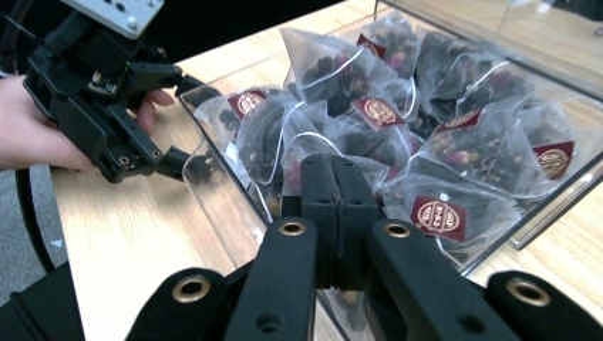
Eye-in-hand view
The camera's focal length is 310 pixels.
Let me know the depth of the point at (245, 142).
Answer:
I'd estimate 14.4 centimeters.
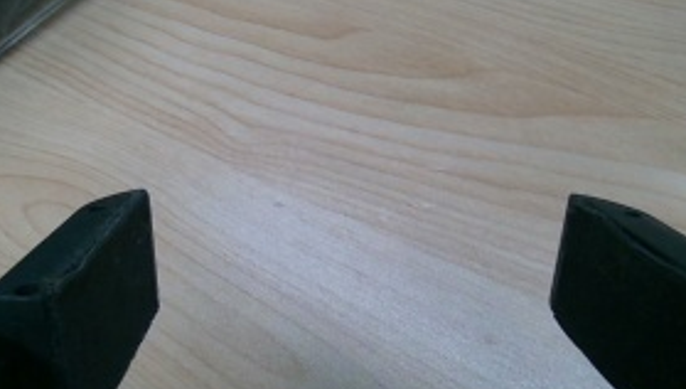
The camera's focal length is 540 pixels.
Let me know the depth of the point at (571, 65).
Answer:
I'd estimate 20.5 centimeters.
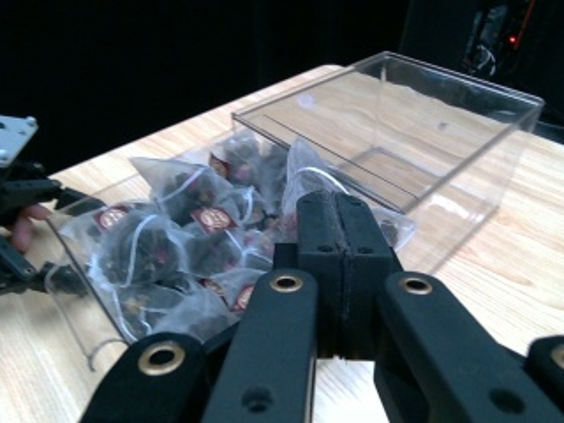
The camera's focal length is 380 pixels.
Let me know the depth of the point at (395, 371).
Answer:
I'd estimate 7.2 centimeters.
